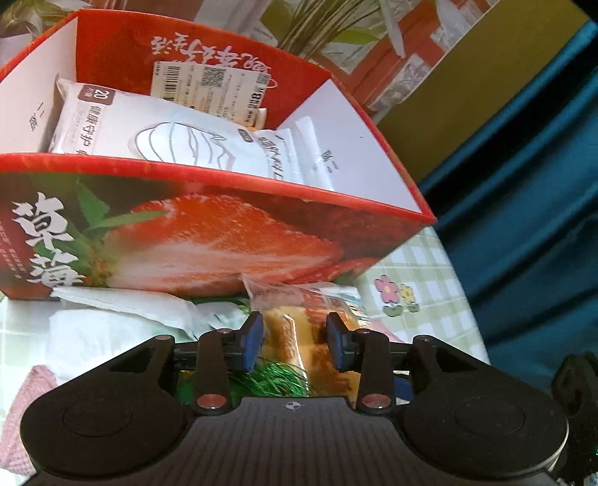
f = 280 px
Which one is deeper in the image, the white mask pack at (157,131) or pixel (175,257)?
=> white mask pack at (157,131)
Looking at this photo, what's the depth of pixel (221,102)? (Unit: mm) No need to be exact.
=> 264
Let me know how far beyond pixel (173,354) the strawberry box at (209,239) sits along the viewing direction. (Unit: mm) No need to be exact.
=> 33
What is the distance between the camera and pixel (229,161)? (Unit: mm) No need to be exact.
=> 202
